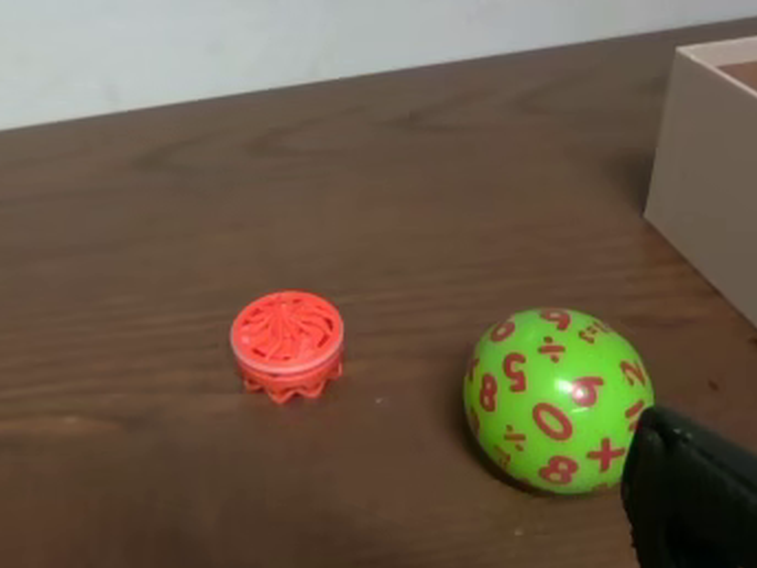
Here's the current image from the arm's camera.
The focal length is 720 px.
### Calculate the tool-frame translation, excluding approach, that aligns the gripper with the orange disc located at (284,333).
It's 0.5cm to the right and 12.6cm down.

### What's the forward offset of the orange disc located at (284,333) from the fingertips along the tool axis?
19.0cm from the fingertips.

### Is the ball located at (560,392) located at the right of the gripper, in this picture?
yes

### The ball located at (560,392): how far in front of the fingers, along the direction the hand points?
About 11.1cm along the axis.

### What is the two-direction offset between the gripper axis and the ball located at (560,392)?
Move the gripper 9.5cm to the right and 9.0cm down.

